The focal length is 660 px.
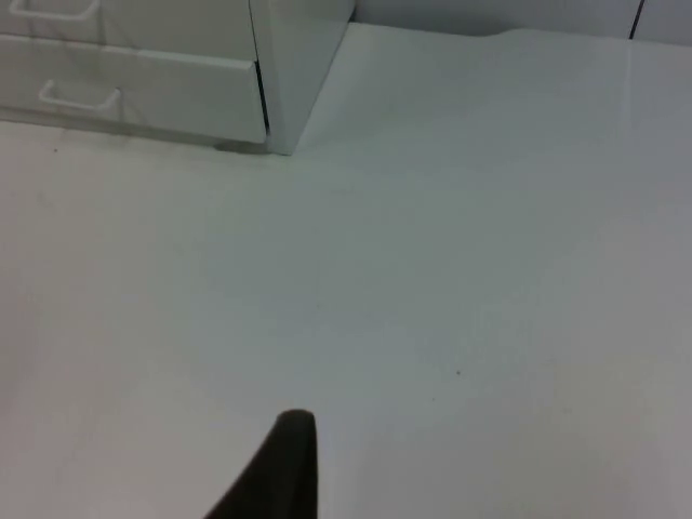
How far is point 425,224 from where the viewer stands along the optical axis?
0.520 m

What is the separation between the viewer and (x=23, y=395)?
0.430 meters

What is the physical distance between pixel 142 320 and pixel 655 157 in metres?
0.437

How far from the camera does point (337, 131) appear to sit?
59.9cm

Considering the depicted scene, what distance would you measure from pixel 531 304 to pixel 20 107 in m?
0.483

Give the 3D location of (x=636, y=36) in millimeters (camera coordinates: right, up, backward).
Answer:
(296, 246, -675)

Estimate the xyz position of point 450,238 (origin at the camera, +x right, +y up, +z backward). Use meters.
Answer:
(0.082, 0.031, -0.509)

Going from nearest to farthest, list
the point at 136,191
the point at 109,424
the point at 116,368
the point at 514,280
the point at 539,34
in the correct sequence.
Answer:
1. the point at 109,424
2. the point at 116,368
3. the point at 514,280
4. the point at 136,191
5. the point at 539,34

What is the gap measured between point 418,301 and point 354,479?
140mm

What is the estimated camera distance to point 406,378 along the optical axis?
1.408ft

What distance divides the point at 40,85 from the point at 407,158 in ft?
1.067

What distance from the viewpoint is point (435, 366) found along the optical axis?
1.427 ft

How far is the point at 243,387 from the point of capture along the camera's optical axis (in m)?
0.428

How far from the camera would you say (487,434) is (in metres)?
0.403

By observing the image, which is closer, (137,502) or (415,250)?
(137,502)

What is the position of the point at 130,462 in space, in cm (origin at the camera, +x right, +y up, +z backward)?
(-12.8, -11.0, -39.7)

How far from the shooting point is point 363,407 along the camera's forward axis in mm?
417

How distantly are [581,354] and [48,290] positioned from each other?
38.2cm

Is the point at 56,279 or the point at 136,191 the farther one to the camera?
the point at 136,191

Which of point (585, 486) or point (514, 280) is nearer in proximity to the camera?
point (585, 486)

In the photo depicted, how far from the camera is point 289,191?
54.8 cm

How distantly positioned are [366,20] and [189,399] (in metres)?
0.491

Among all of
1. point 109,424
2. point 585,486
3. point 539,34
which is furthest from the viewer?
point 539,34
